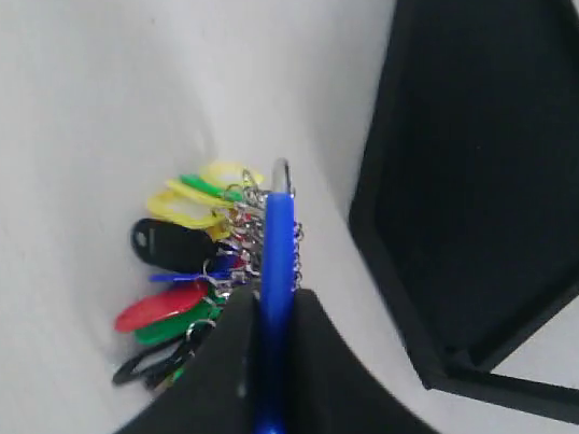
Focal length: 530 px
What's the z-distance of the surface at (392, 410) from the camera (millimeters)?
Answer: 74 mm from the camera.
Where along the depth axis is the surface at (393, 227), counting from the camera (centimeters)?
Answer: About 29.9 cm from the camera.
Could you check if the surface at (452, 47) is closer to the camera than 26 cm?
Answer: no
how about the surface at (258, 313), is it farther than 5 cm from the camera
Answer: yes
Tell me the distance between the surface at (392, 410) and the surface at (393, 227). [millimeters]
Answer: Around 230 mm.
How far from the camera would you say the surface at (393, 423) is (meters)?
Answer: That's 0.071 m.
